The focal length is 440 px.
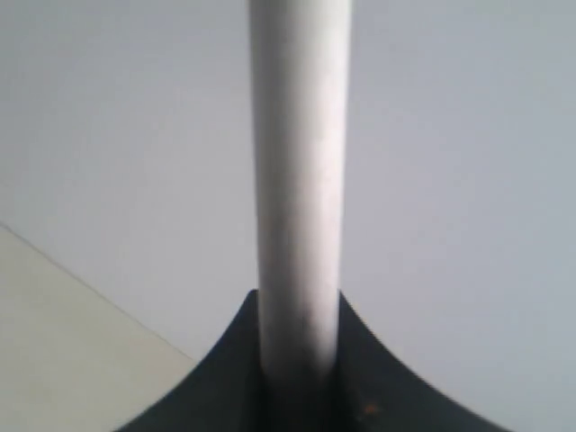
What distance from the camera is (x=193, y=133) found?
0.930 ft

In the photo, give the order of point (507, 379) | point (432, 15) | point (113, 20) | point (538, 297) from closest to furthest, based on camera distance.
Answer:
point (432, 15), point (113, 20), point (538, 297), point (507, 379)

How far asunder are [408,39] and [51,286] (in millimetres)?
350

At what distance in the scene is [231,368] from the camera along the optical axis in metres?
0.079

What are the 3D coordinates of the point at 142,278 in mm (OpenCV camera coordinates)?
(-120, 66, 372)

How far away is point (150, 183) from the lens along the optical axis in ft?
1.027

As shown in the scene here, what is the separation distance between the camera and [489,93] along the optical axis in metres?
0.232

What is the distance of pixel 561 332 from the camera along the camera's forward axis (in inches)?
12.25

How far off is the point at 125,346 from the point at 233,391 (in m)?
0.377

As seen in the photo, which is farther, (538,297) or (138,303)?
(138,303)

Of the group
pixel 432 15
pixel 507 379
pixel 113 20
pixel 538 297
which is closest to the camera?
pixel 432 15

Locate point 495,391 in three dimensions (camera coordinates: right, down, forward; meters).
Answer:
(0.169, 0.155, 0.362)

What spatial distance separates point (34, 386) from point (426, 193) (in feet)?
1.045

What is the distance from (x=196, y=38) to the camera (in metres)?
0.251

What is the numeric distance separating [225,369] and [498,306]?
28.3cm

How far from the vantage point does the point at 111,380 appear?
38.2 centimetres

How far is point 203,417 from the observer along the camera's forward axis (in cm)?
6.4

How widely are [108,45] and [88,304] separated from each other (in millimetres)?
244

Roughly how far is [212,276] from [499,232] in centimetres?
20.8

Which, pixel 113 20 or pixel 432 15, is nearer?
pixel 432 15

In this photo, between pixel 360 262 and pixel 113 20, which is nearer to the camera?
pixel 113 20

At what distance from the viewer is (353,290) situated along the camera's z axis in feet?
1.092

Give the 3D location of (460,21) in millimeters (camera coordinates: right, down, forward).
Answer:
(84, -86, 216)
